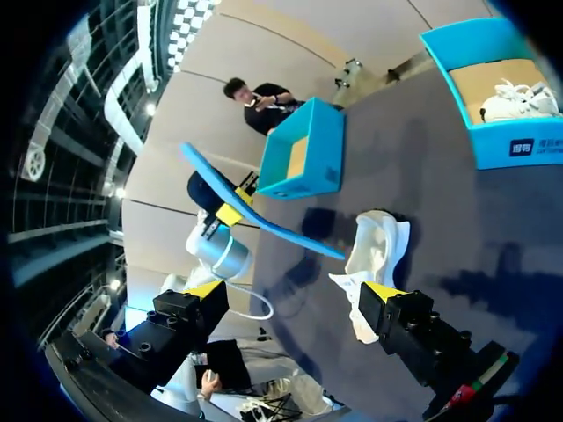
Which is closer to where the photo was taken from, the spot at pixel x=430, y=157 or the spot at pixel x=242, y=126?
the spot at pixel x=430, y=157

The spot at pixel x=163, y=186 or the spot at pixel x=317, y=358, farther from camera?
the spot at pixel x=163, y=186

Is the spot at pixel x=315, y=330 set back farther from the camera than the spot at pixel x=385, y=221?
yes

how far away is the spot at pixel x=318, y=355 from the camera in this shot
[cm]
46.3 centimetres

